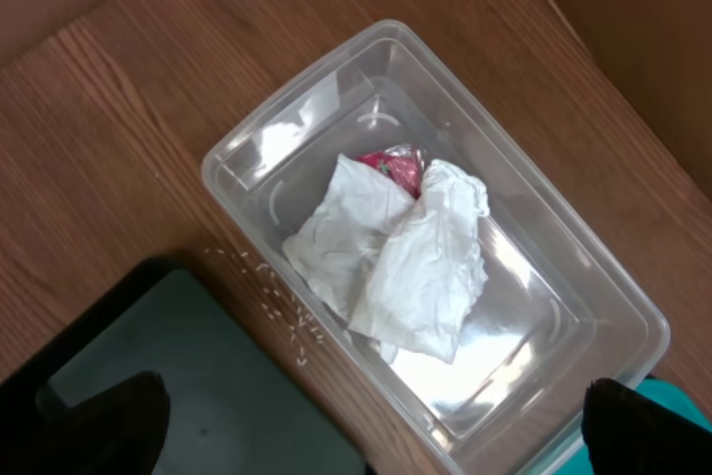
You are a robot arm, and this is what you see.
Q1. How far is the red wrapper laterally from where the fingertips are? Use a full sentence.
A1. To be in line with the red wrapper, the fingertips should slide 1.7 cm to the right.

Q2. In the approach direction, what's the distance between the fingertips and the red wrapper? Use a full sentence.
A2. The approach-axis offset between the TCP and the red wrapper is 30.9 cm.

